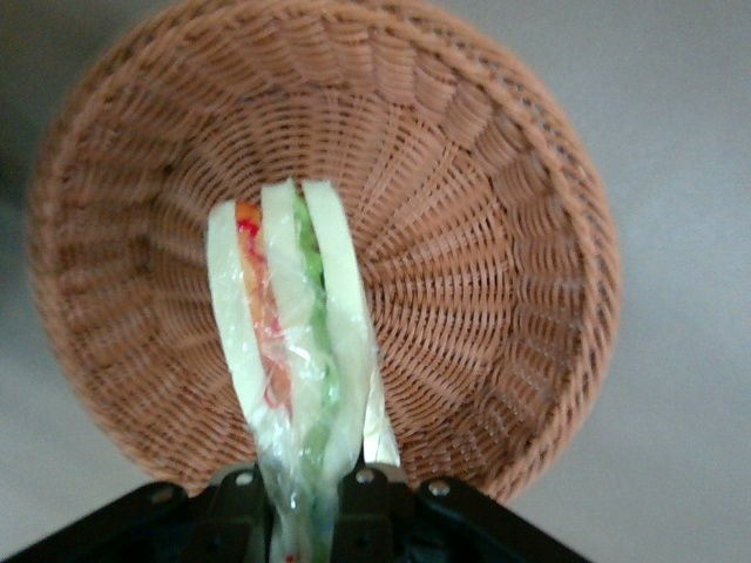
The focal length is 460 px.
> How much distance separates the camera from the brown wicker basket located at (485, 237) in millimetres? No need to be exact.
239mm.
